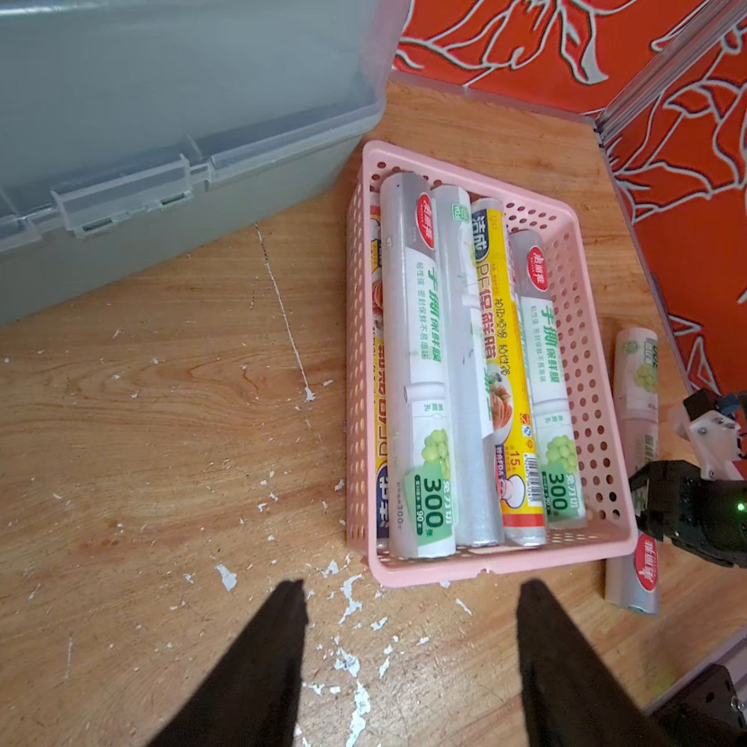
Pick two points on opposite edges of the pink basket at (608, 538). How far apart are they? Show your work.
Physical size: about 33.7 cm
Edge pixels: (443, 163), (496, 572)
Size in pixels = sqrt((496 - 443)^2 + (572 - 163)^2) = 412 px
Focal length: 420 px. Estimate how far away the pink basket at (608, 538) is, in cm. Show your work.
Depth = focal length * physical size / size in pixels = 420 * 33.7 / 412 = 34.4 cm
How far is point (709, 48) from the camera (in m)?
0.633
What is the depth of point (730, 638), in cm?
50.1
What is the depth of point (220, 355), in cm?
34.5
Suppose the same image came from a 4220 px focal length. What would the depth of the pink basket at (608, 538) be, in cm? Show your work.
Depth = focal length * physical size / size in pixels = 4220 * 33.7 / 412 = 345.2 cm
